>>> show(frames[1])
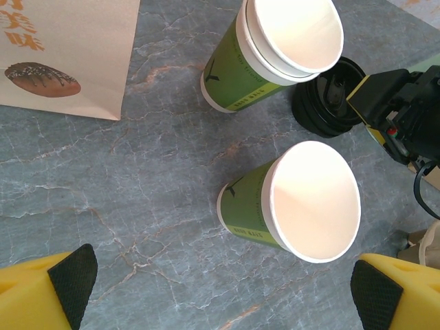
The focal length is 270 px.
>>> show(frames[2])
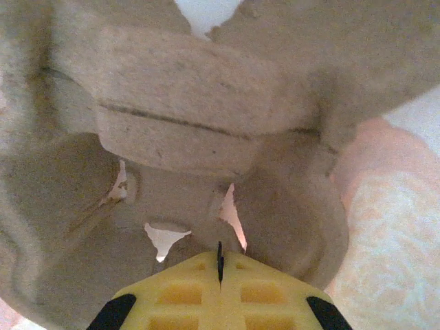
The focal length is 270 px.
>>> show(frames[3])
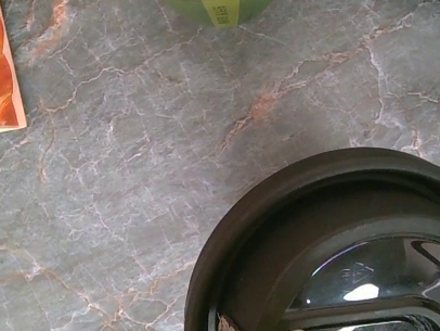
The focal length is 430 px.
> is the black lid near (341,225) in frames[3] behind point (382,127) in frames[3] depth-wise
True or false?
False.
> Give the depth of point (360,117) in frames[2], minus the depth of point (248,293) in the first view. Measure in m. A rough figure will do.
-0.18m.
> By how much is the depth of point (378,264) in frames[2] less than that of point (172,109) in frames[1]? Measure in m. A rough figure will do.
0.12m.
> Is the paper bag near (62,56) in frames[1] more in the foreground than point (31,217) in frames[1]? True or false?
True.
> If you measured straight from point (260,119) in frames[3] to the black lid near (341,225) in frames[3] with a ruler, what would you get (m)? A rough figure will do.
0.15m.
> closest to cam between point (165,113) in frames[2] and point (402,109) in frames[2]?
Point (165,113) in frames[2].
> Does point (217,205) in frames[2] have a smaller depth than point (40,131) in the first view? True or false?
True.
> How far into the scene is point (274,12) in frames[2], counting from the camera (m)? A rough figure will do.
0.09m.
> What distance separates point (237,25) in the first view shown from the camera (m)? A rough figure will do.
0.21m.
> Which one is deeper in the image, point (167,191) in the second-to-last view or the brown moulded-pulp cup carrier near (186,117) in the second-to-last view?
Point (167,191) in the second-to-last view.
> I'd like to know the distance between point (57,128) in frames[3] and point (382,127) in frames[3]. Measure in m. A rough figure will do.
0.17m.
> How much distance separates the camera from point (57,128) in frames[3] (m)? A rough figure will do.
0.23m.
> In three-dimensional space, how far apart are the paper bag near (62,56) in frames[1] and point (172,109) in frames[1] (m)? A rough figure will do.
0.13m.
